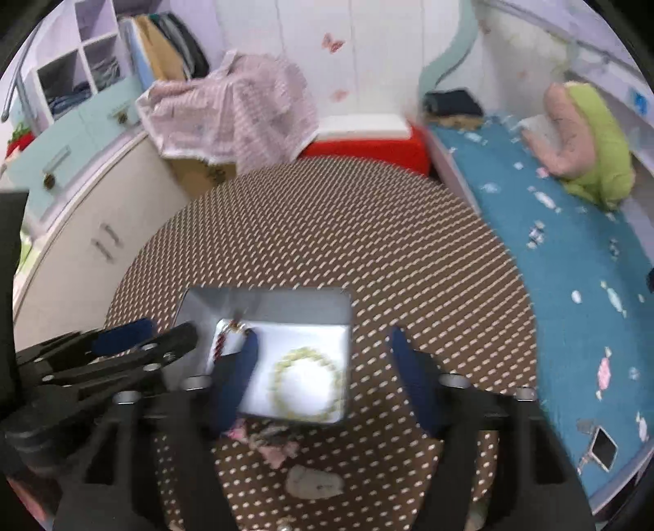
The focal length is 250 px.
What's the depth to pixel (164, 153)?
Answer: 817 mm.
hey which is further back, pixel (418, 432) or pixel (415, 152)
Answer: Pixel (415, 152).
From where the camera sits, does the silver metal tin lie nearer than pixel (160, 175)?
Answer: Yes.
